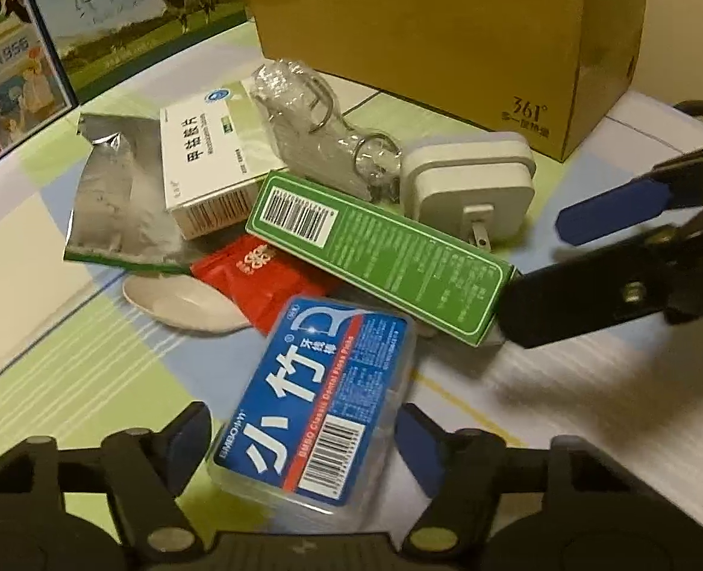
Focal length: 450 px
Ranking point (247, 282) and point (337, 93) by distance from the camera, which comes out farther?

Point (337, 93).

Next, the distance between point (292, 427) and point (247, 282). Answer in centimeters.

8 centimeters.

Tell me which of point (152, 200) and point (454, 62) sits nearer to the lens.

Point (152, 200).

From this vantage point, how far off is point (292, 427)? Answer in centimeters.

14 centimeters.

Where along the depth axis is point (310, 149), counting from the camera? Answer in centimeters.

22 centimeters.

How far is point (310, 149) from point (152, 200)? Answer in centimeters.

9 centimeters.

